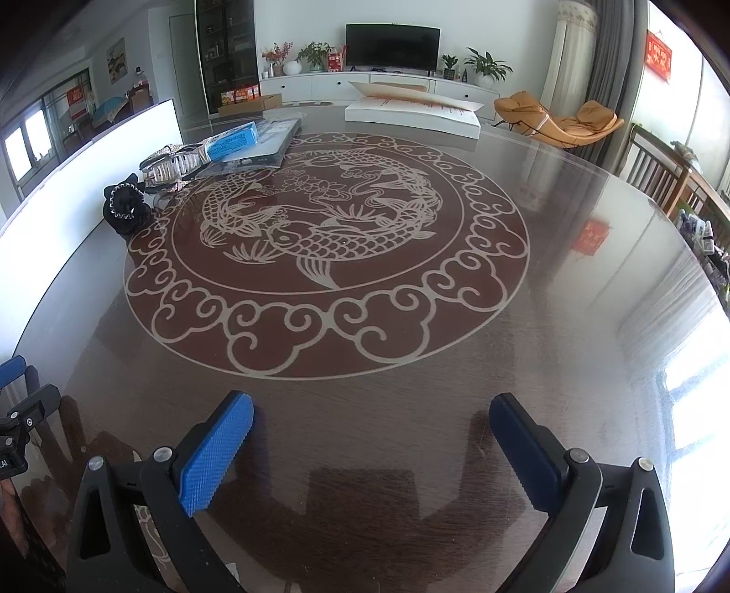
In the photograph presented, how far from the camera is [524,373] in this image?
0.125m

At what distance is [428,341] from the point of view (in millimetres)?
136

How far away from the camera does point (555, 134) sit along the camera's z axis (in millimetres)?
1223

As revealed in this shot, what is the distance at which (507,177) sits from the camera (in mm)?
260

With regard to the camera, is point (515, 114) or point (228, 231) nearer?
point (228, 231)

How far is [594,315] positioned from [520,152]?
1.026 feet

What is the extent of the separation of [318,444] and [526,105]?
2.280 m

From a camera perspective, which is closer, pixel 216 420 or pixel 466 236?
pixel 216 420

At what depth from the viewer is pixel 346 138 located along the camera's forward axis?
1.003 ft

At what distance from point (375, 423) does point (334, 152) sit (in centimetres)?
28.1

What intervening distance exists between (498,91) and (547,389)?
2857mm

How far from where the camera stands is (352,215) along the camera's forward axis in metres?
0.197

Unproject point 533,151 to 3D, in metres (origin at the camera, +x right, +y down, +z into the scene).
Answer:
(0.268, -0.265, 0.344)

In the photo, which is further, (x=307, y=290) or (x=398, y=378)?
(x=307, y=290)

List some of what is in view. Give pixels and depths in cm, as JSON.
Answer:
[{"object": "koi medallion", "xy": [326, 241], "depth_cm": 17.8}]

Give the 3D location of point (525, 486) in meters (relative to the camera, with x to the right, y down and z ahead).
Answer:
(0.052, 0.057, 0.070)

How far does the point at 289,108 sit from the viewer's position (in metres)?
0.434

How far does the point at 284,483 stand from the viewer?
95 millimetres
